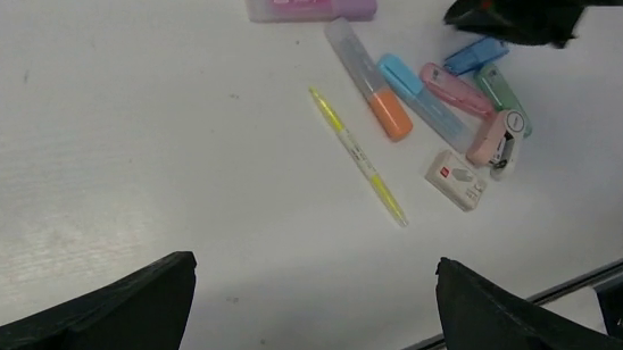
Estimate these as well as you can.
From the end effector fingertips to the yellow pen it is 248 millimetres.
